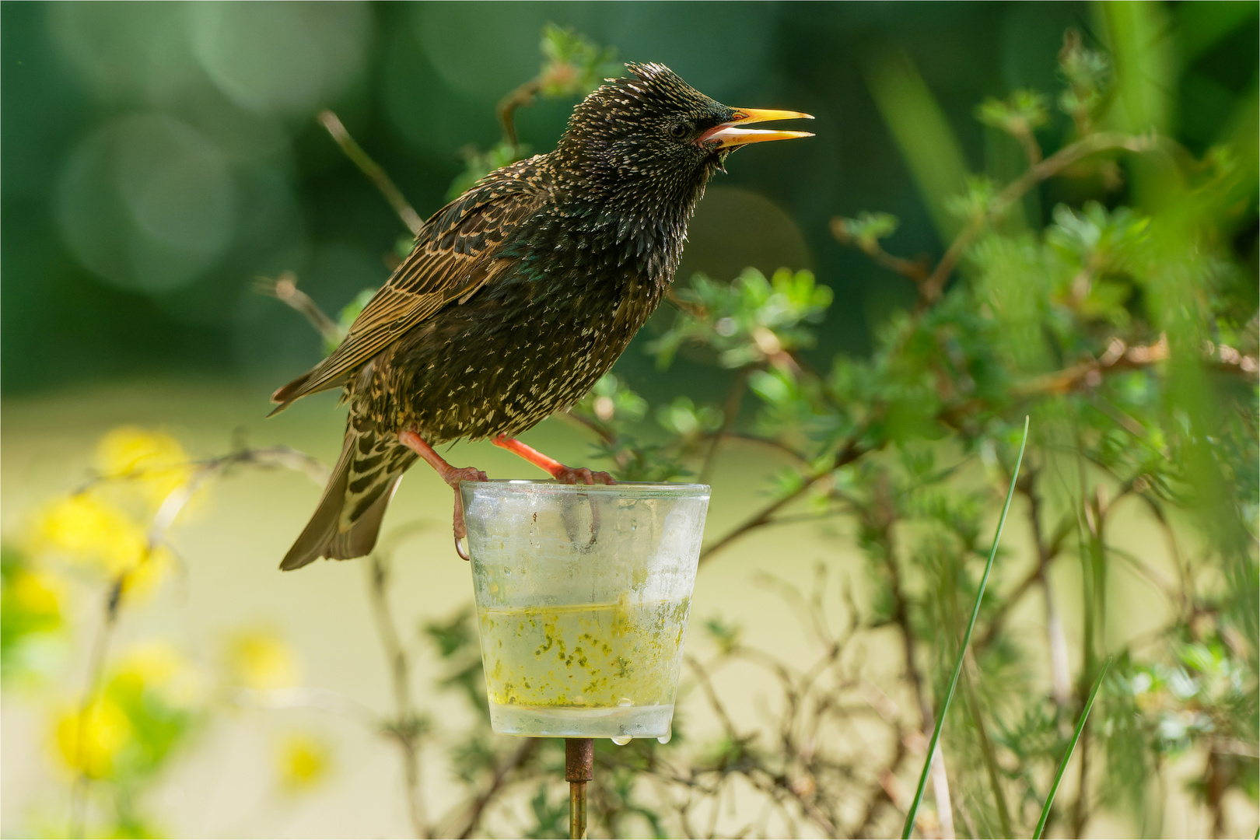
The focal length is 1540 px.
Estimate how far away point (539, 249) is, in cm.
45.0
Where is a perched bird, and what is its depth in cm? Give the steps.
Pixel: (518, 299)
Endpoints: (280, 567), (707, 99)
Apparent size = sqrt((707 - 280)^2 + (567 - 99)^2) = 634 px
Actual size ≈ 18.7 cm
Distance from the camera = focal length * actual size / apparent size = 1540 * 18.7 / 634 = 45.4 cm
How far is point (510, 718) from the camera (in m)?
0.395
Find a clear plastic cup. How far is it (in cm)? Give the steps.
Pixel: (583, 602)
Endpoints: (579, 736), (586, 486)
Apparent size = sqrt((586 - 579)^2 + (736 - 486)^2) = 250 px
Actual size ≈ 6.3 cm
Distance from the camera = focal length * actual size / apparent size = 1540 * 6.3 / 250 = 38.8 cm
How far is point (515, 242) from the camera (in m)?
0.458
